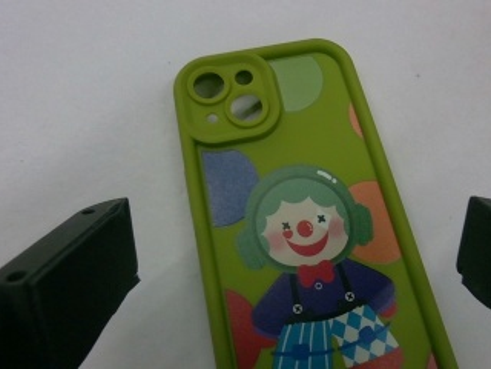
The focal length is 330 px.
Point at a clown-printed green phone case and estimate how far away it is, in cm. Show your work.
Position in the image: (321, 300)
Edges: (196, 233), (399, 200)
Apparent size = √((399 - 196)² + (233 - 200)²) = 206 px
Actual size ≈ 7.5 cm
Distance = focal length × actual size / apparent size = 330 × 7.5 / 206 = 12.0 cm
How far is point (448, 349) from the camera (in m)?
0.109
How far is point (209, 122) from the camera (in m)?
0.131
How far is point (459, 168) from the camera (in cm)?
13.8
